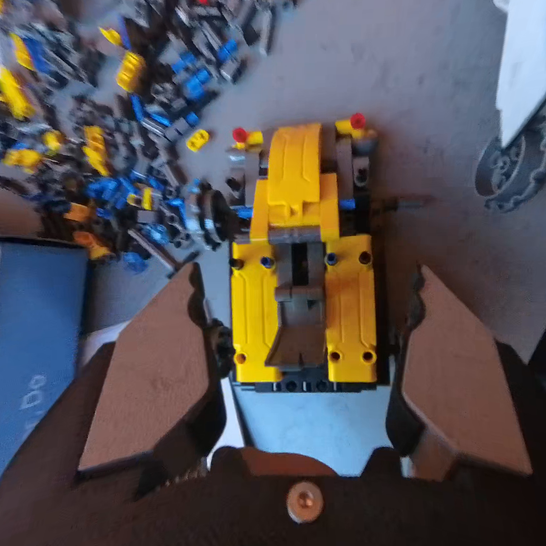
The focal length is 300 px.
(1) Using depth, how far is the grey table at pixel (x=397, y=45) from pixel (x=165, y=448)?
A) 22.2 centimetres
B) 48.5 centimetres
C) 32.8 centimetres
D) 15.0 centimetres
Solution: A
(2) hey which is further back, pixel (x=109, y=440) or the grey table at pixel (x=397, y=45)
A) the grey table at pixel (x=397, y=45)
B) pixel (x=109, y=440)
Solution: A
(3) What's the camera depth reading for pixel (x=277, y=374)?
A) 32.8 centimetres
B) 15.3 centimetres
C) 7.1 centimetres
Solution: B
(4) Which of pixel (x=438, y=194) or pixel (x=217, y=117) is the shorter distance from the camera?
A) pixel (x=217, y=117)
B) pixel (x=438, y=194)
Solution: B
